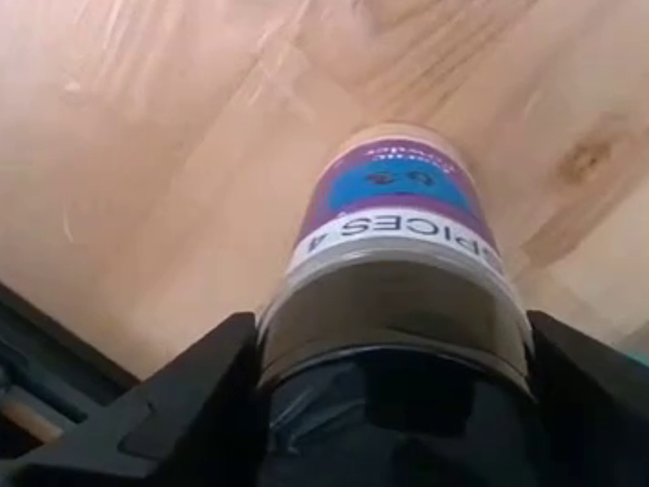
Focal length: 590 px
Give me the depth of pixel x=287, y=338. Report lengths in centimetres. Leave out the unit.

8.0

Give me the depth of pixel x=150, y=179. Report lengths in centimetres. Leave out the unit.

18.7

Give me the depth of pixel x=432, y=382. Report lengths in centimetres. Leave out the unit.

7.1

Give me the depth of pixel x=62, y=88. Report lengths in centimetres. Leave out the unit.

17.8

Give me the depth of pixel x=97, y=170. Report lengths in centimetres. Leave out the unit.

18.8

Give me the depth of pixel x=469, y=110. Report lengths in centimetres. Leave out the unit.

16.8

